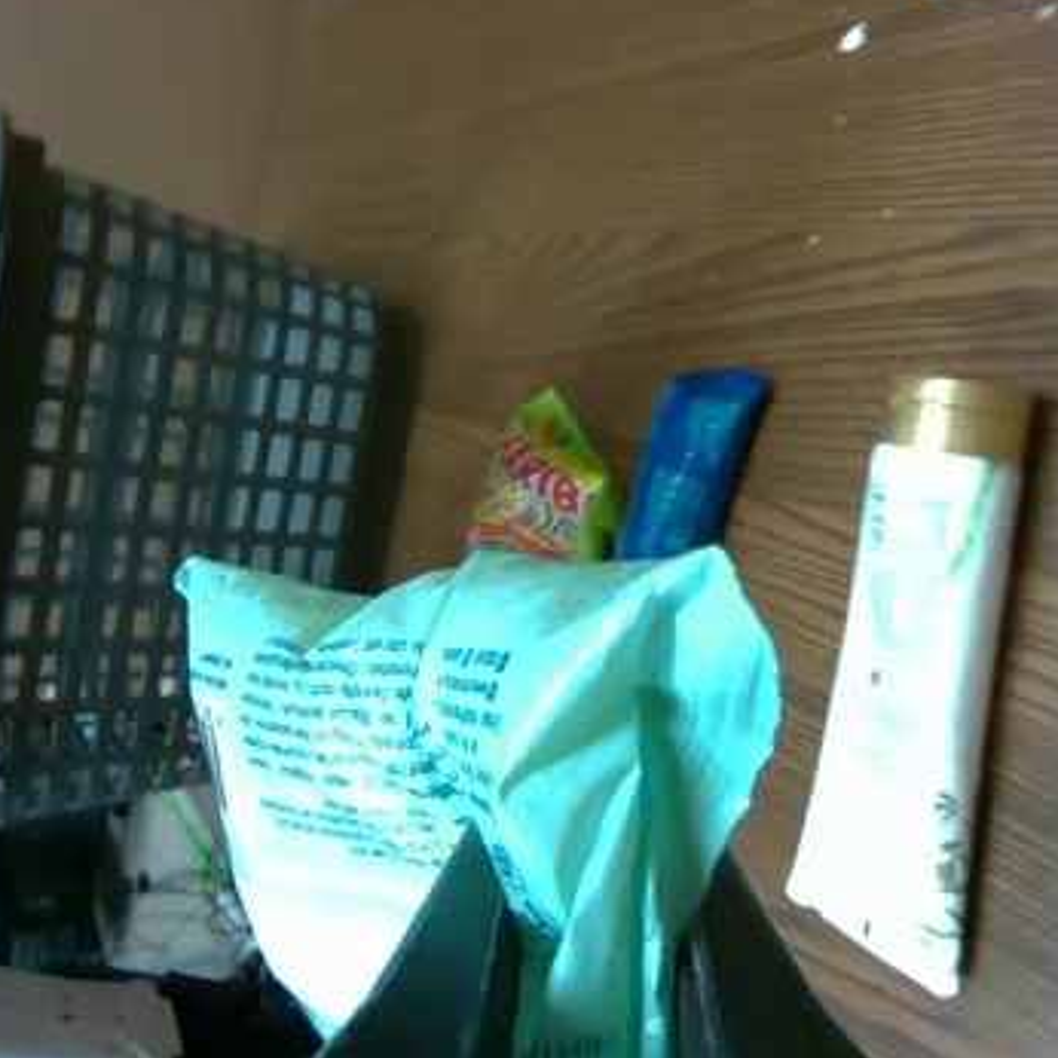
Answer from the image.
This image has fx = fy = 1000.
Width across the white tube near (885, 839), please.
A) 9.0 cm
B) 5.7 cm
B
